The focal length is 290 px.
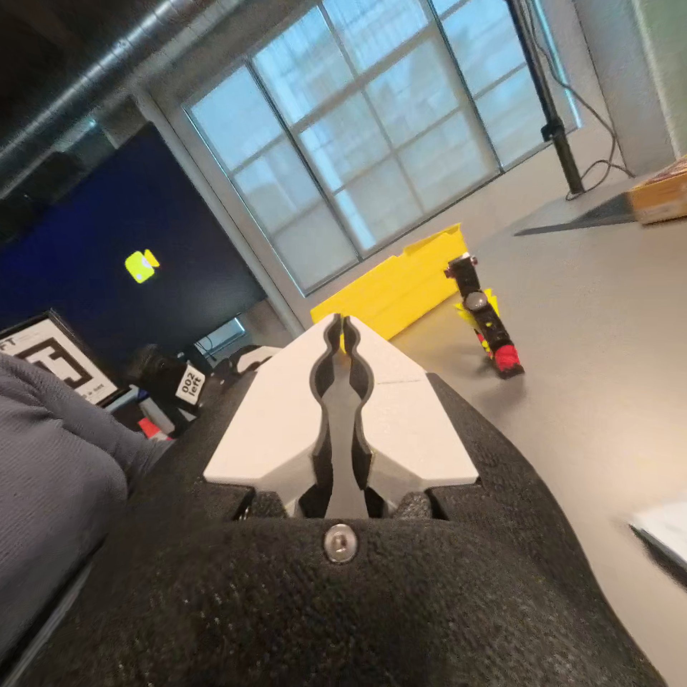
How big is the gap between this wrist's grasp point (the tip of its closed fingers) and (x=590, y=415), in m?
0.159

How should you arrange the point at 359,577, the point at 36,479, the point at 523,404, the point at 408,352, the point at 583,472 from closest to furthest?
the point at 359,577, the point at 583,472, the point at 523,404, the point at 36,479, the point at 408,352

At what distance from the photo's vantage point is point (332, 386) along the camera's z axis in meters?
0.462

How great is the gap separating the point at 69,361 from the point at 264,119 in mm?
2842

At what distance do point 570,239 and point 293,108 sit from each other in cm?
310.4

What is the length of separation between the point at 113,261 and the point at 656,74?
12.698 feet

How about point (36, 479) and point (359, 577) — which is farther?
point (36, 479)

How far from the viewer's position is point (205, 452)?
70 millimetres

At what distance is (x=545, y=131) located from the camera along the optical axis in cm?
67.8

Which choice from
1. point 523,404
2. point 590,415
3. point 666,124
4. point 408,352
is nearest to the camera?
point 590,415

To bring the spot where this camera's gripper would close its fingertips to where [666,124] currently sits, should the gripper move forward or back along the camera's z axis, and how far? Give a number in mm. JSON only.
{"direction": "forward", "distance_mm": 2047}

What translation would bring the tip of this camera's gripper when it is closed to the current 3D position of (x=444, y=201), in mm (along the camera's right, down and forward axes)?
(994, -1380, 2670)

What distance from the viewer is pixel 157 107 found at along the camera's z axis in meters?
2.559

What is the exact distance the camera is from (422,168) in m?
2.758

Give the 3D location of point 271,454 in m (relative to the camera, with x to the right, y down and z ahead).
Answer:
(-0.017, 0.027, 0.070)

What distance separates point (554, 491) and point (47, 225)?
2236mm

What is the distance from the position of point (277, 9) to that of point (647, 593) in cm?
372.8

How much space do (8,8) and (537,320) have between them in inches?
129.05

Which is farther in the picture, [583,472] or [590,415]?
[590,415]

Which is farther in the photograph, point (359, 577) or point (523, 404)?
point (523, 404)

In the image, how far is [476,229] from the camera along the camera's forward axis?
110.37 inches

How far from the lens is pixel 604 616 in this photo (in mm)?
45

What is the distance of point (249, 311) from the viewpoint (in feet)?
9.430

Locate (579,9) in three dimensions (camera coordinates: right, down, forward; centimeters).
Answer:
(188.6, -267.4, 230.7)

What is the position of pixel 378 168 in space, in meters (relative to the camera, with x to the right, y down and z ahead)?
(0.332, -1.684, 2.772)

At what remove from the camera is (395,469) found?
67mm

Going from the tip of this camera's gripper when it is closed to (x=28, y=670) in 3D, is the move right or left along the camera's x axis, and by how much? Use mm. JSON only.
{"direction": "left", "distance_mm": 45}
